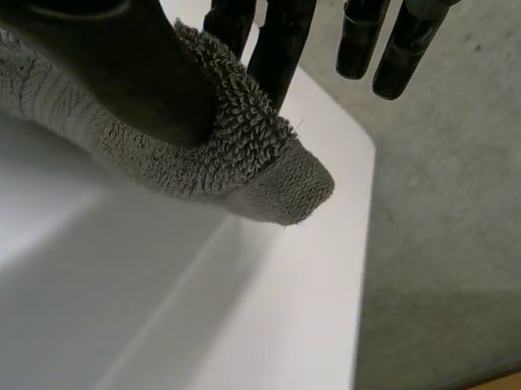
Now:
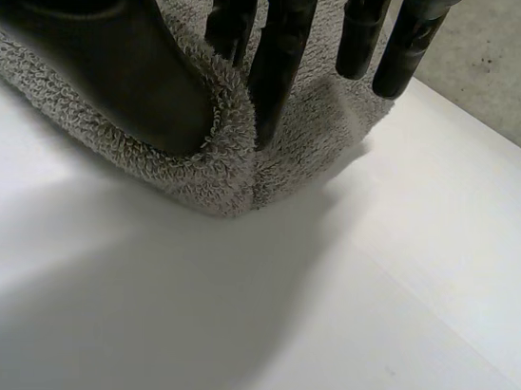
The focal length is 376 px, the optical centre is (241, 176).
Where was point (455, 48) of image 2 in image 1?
out of view
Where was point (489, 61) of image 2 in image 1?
out of view
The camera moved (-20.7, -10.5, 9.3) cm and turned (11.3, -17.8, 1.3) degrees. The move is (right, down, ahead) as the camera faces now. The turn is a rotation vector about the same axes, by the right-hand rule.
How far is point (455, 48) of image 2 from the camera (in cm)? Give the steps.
In image 1: out of view, so can't triangulate
Depth by eye ≈ 59.2 cm
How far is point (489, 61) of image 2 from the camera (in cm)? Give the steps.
In image 1: out of view, so can't triangulate
Depth by eye ≈ 57.0 cm
